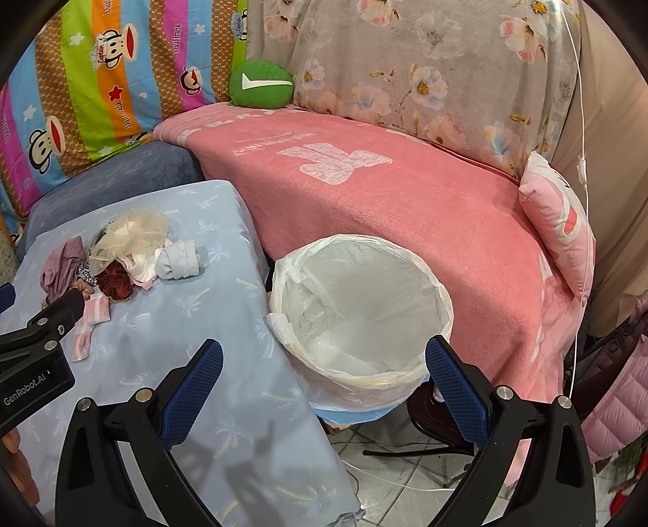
camera to point (150, 353) distance pls
In inches, please. A rough figure will do. 9
From the camera's point of view, is point (131, 146) more than 58 inches away? (yes/no) no
Estimate depth: point (184, 172). In inches, please. A rough figure will do. 29
